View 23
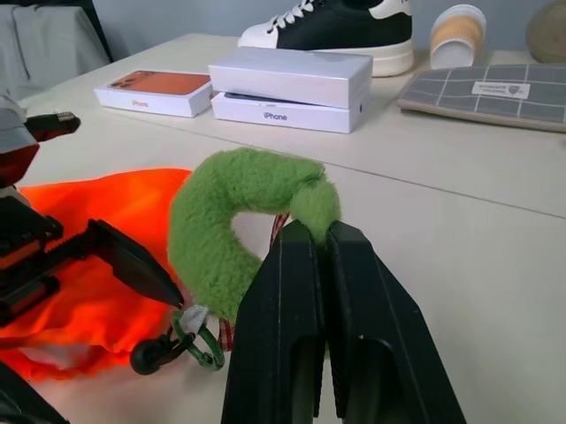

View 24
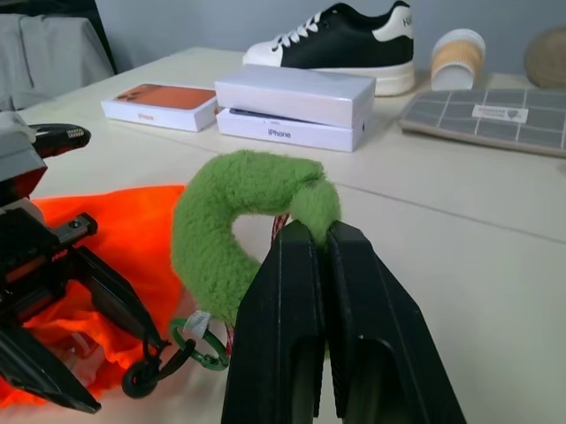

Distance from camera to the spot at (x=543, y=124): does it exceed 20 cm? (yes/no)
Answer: yes
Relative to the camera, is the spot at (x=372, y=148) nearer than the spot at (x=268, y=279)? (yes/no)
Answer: no
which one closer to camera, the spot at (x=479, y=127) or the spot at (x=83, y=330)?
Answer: spot at (x=83, y=330)
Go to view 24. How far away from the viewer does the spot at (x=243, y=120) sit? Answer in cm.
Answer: 42.2
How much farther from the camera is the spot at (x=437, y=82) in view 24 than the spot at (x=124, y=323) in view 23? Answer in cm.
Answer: 29.1
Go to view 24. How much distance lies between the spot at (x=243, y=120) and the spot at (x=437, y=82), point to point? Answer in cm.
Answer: 27.4
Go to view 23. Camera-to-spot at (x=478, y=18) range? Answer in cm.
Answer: 48.0
